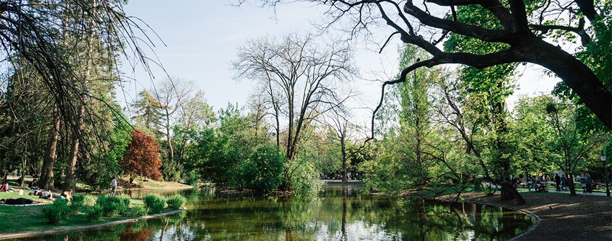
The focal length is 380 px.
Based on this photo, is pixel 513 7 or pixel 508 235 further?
pixel 508 235

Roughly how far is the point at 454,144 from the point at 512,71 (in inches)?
238

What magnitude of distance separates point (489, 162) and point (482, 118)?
3.06m

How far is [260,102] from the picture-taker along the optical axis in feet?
117

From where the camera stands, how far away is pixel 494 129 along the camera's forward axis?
20281 mm

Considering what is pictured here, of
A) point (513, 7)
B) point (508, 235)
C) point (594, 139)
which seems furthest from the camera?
point (594, 139)

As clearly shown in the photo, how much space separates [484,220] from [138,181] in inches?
1540

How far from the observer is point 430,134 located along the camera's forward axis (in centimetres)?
2623

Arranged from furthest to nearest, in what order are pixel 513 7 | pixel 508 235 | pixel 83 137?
pixel 508 235, pixel 513 7, pixel 83 137

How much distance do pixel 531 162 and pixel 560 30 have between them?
8486 millimetres

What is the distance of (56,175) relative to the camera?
2997 centimetres

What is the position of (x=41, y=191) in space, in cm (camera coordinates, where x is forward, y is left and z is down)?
(1980, 1384, 374)

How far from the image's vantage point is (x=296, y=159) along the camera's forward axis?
3284cm

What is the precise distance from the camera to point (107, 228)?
44.7 feet

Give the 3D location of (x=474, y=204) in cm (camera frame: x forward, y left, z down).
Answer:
(2331, -1043, 516)

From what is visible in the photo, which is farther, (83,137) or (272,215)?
(272,215)

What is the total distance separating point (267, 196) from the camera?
32.0m

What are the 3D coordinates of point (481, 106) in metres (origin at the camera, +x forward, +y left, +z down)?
(21.70, -10.08, -0.80)

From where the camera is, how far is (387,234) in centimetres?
1229

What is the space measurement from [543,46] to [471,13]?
25.1 ft

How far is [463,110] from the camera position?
80.9 feet

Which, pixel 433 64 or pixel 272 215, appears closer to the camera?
pixel 433 64

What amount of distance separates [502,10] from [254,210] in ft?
52.5
